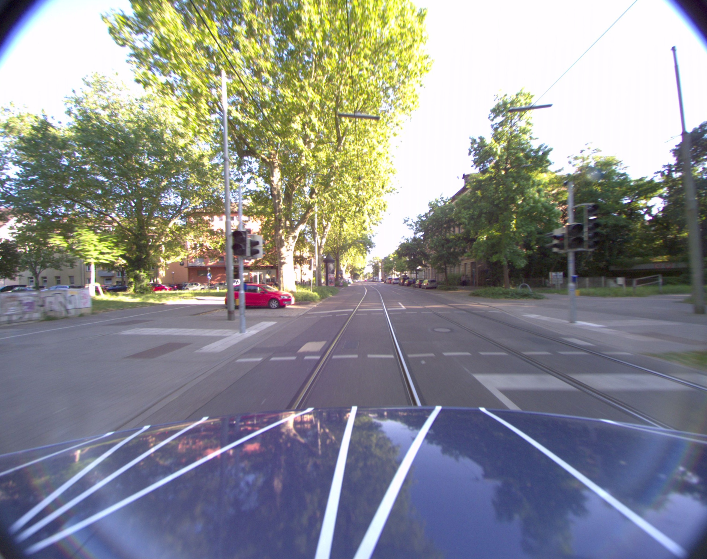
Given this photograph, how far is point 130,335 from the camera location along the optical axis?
773 centimetres

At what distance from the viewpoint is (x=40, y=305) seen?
32.1 ft

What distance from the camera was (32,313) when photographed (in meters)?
9.51

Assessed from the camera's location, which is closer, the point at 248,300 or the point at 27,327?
the point at 27,327

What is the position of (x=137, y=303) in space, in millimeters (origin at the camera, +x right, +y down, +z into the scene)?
(-14236, 1369, 16233)

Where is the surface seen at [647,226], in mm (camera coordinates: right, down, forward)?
(36978, -7074, 31367)

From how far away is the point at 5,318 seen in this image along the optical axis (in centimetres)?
876

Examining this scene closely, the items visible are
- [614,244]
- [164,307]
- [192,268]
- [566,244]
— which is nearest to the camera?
[566,244]

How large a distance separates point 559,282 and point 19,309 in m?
31.7

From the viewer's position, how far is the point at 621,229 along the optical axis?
26.0 m

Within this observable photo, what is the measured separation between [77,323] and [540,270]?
38.2 meters

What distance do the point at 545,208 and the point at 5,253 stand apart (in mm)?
54762

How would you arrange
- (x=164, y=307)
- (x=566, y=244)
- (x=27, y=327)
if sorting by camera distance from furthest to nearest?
(x=164, y=307) > (x=27, y=327) > (x=566, y=244)

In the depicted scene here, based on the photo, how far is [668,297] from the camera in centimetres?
1376

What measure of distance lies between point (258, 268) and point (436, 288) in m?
33.7

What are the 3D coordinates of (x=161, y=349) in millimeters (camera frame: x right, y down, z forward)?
(-4897, 1705, 6294)

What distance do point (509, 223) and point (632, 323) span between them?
1111 centimetres

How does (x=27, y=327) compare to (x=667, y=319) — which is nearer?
(x=667, y=319)

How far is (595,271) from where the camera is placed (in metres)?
29.9

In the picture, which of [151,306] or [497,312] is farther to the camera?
[151,306]

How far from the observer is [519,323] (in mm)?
8441

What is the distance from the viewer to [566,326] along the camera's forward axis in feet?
25.6

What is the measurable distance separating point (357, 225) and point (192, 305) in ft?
61.2
